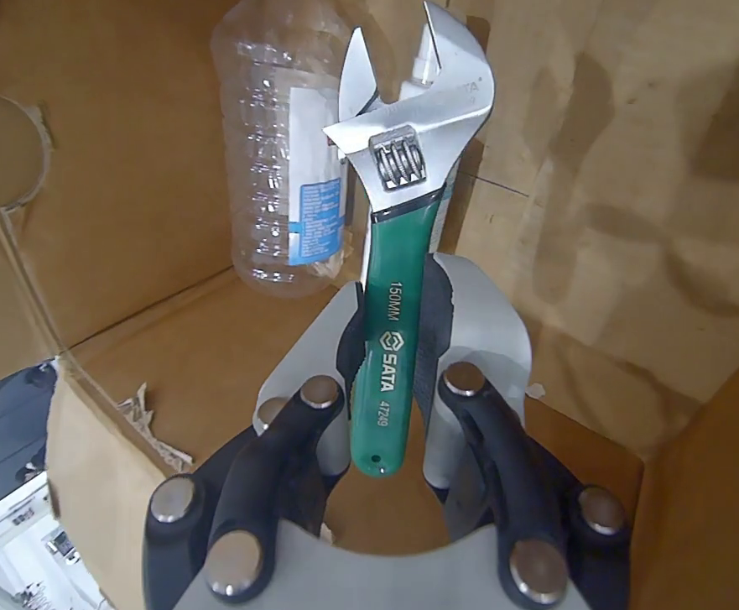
Depth-wise, the spot at (169,277) or the adjustable wrench near (411,139): which comes first?
Pretty sure it's the adjustable wrench near (411,139).

Depth-wise, the spot at (680,67) or the spot at (658,481): which comes first?
Pretty sure it's the spot at (680,67).

Depth-wise, the spot at (118,322) or the spot at (33,579): which comes first?
Pretty sure it's the spot at (118,322).

Depth-wise, the spot at (193,109) or the spot at (488,195): which comes first?
Pretty sure it's the spot at (488,195).

How far is it from the spot at (169,277) over to the adjustable wrench near (411,139)? Roughly is fine.
It comes to 205 millimetres.

I'm wondering how far the spot at (33,579) is from the spot at (118,322). Roughly is fine.
About 6759 millimetres.

